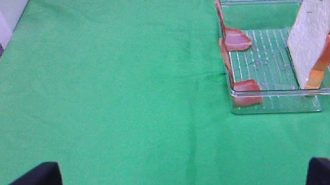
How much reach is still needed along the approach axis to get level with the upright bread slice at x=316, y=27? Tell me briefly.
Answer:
31.4 cm along the approach axis.
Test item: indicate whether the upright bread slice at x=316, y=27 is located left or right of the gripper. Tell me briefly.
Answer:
Right.
